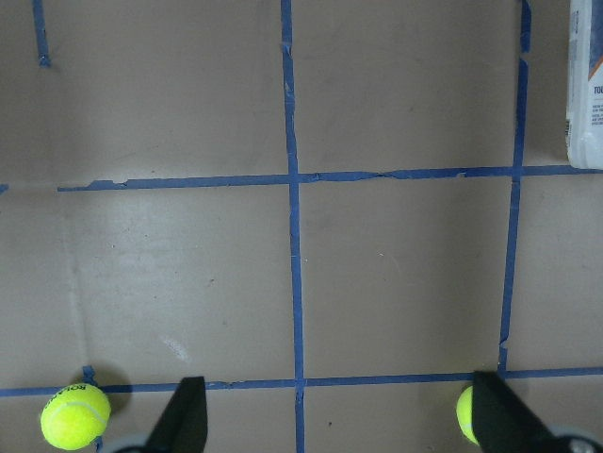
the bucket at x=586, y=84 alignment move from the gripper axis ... 25 cm right; 17 cm up
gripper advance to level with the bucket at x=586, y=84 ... 25 cm
